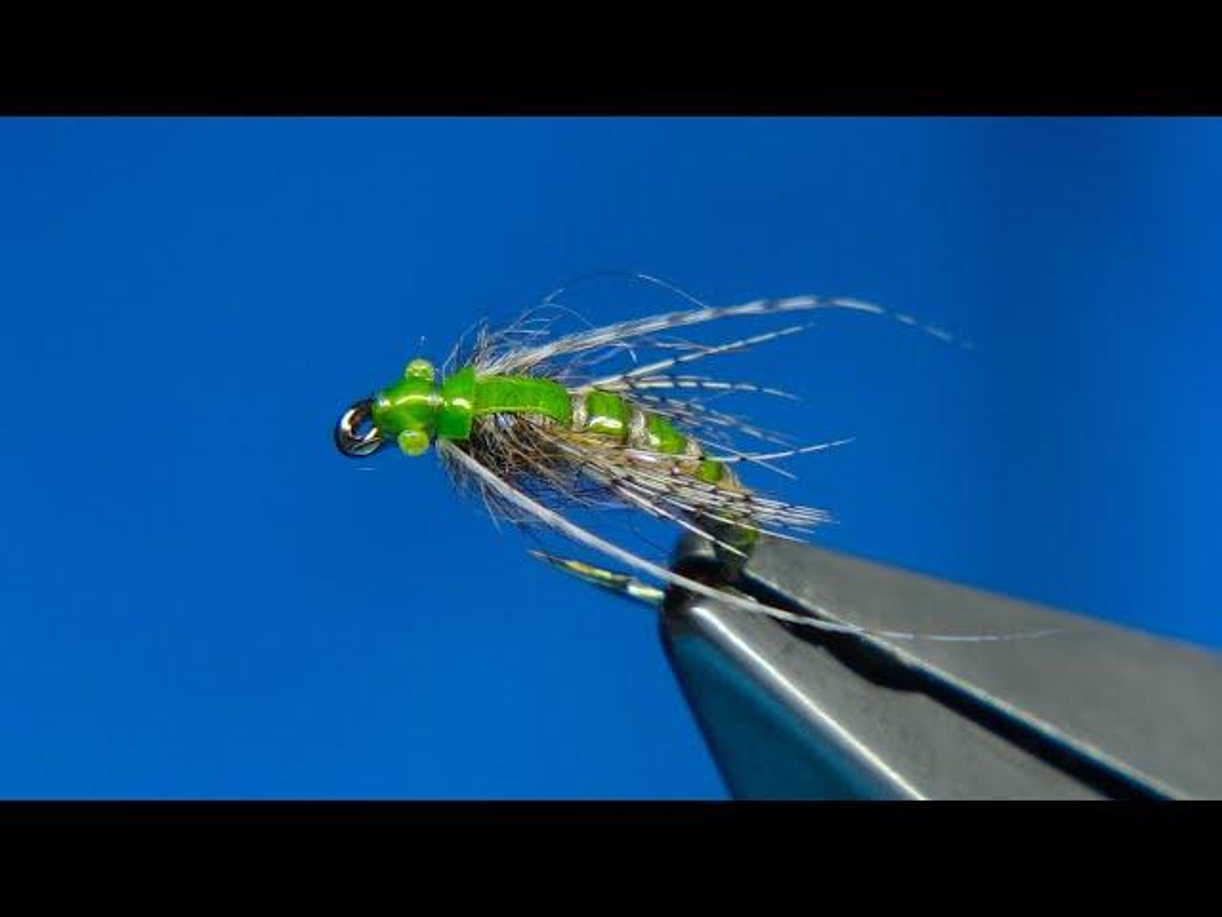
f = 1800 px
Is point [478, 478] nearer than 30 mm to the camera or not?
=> no
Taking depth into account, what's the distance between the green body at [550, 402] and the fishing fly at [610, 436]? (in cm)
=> approx. 0.2 cm
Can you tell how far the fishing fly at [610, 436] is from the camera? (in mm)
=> approx. 58 mm
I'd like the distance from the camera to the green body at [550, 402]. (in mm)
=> approx. 58 mm
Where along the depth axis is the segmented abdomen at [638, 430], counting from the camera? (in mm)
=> approx. 57 mm
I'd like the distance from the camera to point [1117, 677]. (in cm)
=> approx. 5.0 cm
